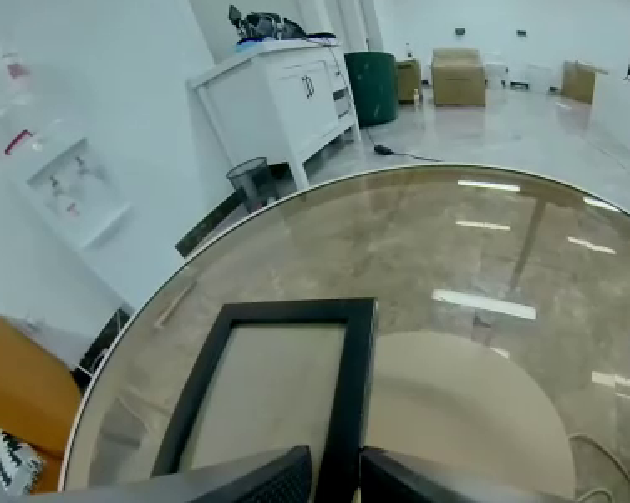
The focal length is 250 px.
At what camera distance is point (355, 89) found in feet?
7.17

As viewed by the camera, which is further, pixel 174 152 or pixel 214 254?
pixel 174 152

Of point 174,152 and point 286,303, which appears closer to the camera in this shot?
point 286,303

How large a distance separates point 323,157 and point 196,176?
94.7 cm

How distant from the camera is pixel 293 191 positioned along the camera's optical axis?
156.5 cm

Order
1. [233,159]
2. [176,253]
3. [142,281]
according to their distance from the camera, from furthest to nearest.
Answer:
[233,159]
[176,253]
[142,281]

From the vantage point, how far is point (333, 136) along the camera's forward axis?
1724 mm

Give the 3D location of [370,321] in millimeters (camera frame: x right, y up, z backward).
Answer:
(31, -39, -136)

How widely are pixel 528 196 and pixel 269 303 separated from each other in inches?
11.94

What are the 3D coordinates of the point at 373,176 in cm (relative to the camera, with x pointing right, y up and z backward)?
(7.1, 9.6, -32.1)

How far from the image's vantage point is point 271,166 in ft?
5.33

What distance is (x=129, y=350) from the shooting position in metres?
0.22

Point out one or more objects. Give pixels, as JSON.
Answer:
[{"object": "round glass table", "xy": [557, 239]}]

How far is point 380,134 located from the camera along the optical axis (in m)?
2.13

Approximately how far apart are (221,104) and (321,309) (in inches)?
61.09

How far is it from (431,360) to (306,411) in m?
0.32

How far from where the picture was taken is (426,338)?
37.4 centimetres

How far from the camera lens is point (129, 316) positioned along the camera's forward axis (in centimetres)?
107.8
